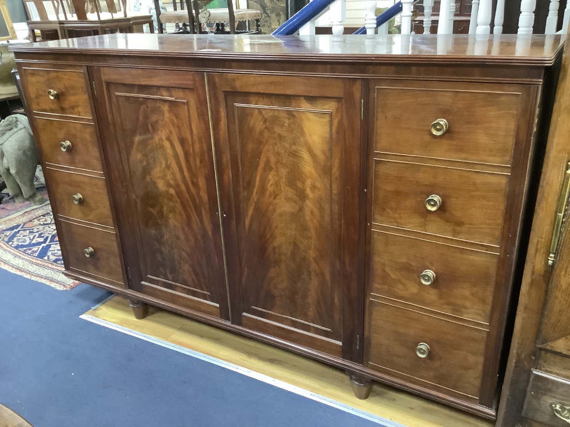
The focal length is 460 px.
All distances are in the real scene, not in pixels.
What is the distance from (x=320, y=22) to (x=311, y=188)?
4530 mm

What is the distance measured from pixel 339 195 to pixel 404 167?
0.65 ft

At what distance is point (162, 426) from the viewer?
140cm

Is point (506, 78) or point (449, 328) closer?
point (506, 78)

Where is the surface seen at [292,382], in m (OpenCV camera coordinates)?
(0.03, 0.57, 1.54)

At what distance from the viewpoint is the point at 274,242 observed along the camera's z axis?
1420mm

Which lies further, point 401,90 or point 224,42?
point 224,42

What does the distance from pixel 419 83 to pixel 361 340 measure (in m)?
0.75

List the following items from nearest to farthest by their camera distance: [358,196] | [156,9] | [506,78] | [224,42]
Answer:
[506,78]
[358,196]
[224,42]
[156,9]

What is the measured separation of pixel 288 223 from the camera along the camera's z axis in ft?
4.50

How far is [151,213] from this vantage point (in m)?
1.63

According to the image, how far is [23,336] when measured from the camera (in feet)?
5.87

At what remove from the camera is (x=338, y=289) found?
1354mm

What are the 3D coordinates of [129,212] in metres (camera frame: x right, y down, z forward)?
(-0.56, 0.00, 1.67)

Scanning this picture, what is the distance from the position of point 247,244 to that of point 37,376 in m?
0.88

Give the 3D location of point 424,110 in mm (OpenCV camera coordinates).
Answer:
(320, -236, 1055)

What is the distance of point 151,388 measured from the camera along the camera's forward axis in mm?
1538

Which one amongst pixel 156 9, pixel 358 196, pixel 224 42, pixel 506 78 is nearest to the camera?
pixel 506 78

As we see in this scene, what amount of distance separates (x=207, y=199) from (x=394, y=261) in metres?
0.62

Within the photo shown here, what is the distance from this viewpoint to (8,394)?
153 cm

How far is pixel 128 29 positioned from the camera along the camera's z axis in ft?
14.1

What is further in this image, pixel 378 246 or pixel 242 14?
pixel 242 14

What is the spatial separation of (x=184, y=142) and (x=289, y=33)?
720mm
